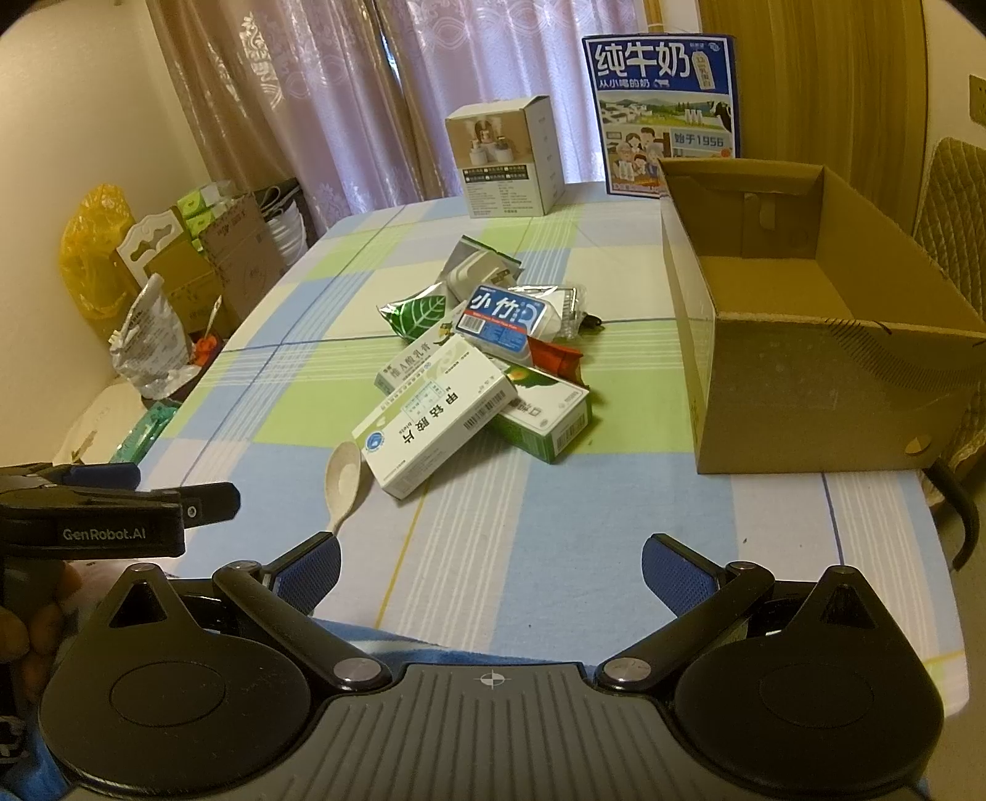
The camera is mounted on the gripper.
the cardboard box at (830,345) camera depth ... 198 mm
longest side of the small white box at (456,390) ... 119 mm
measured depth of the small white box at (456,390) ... 335 mm
